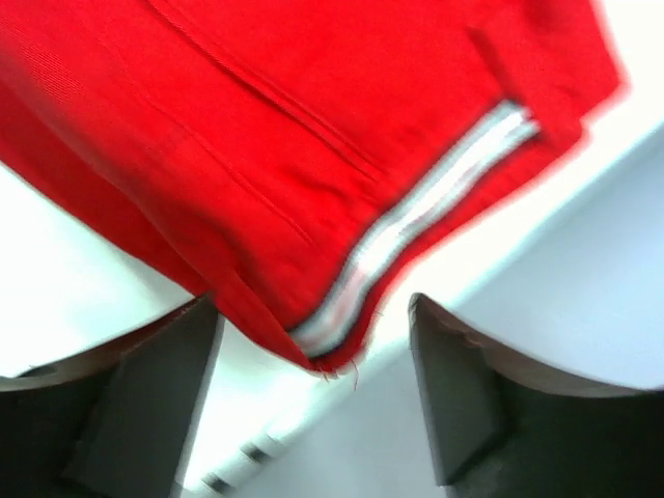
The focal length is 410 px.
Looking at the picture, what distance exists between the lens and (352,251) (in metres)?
0.206

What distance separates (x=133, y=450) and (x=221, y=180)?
12.2cm

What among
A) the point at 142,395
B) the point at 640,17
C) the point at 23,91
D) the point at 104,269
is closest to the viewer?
the point at 142,395

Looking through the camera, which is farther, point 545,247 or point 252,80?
point 545,247

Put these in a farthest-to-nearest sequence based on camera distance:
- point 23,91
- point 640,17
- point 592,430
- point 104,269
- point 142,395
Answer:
point 640,17 → point 104,269 → point 23,91 → point 142,395 → point 592,430

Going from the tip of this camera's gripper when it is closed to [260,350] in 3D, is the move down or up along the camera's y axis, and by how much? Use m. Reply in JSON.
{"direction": "down", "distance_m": 0.036}

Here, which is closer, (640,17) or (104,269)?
(104,269)

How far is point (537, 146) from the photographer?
23.3 cm

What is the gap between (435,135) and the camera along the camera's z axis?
216mm

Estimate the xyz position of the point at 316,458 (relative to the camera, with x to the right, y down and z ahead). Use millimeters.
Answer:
(-10, 126, 251)

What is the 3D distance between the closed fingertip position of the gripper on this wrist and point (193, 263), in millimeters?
69

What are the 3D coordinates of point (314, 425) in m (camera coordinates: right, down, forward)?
(-0.011, 0.107, 0.253)

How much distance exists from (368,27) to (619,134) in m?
0.186

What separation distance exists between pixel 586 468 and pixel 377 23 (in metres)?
0.199

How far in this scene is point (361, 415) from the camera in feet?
0.835

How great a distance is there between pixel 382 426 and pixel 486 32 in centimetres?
22.9

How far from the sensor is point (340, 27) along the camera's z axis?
7.49 inches

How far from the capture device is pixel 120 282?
19.3cm

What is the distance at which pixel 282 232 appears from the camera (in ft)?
0.630

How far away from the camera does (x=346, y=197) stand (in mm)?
207

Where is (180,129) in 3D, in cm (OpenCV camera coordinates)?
(-6.6, -5.5, 17.5)

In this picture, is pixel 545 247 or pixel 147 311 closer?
pixel 147 311

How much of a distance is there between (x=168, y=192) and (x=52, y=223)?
55mm

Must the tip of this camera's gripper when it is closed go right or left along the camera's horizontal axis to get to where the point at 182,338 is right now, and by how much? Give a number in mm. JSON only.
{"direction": "left", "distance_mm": 35}

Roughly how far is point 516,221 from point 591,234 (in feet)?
0.166

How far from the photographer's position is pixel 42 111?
0.520 ft

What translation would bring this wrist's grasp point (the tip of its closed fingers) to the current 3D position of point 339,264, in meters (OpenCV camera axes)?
(0.010, -0.012, 0.054)
